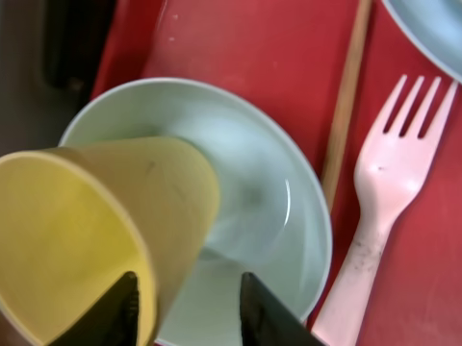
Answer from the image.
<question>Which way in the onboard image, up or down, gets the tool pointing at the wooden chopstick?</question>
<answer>up</answer>
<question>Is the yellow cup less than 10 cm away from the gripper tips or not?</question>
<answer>yep</answer>
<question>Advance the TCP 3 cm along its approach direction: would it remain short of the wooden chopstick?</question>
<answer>yep</answer>
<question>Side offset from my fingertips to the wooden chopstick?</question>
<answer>6.3 cm to the right</answer>
